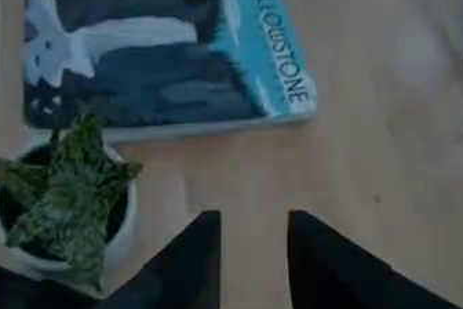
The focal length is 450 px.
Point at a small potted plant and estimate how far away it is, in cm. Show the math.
Location: (64, 188)
Opposite edges: (43, 141), (101, 271)
Size in pixels = √((101 - 43)² + (271 - 141)²) = 142 px
Physical size ≈ 7.5 cm
Distance = focal length · physical size / size in pixels = 450 · 7.5 / 142 = 23.8 cm
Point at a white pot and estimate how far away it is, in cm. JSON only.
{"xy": [48, 268], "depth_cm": 21.6}
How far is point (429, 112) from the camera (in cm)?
37.1
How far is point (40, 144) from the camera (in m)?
0.236
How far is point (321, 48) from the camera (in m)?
0.384
